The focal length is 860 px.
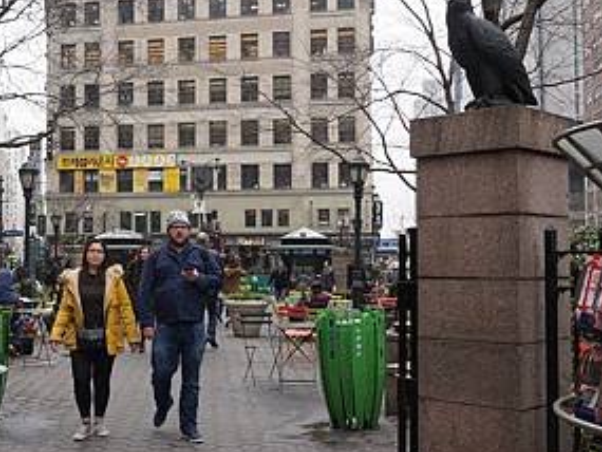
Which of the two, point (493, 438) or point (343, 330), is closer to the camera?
point (493, 438)

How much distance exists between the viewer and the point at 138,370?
503 inches

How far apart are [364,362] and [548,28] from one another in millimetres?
12574

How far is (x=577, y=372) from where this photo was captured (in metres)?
4.07

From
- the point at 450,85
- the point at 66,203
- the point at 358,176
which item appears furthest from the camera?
the point at 66,203

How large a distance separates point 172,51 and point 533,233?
206 feet

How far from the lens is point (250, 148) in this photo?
64.0 m

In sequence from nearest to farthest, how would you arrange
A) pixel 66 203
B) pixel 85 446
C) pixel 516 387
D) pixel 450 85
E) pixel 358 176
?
pixel 516 387 → pixel 85 446 → pixel 450 85 → pixel 358 176 → pixel 66 203

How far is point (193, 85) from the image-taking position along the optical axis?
64.9 metres

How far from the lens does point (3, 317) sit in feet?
32.7

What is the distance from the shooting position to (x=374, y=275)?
31.9 metres

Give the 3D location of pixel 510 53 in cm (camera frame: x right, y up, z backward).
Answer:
(114, 96, -496)

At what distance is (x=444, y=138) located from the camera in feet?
16.2

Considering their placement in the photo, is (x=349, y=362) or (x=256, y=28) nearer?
(x=349, y=362)

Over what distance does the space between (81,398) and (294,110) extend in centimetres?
5475

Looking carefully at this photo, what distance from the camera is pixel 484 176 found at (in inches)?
188

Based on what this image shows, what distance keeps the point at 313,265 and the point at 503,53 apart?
35932 millimetres

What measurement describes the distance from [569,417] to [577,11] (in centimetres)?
2191

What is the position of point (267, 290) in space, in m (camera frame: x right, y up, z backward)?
(-1.11, -2.07, -27.68)

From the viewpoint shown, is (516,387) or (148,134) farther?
(148,134)

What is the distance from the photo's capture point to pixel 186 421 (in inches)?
309

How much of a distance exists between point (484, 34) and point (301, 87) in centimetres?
5897

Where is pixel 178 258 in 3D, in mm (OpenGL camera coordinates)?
(-1164, -311, -8057)
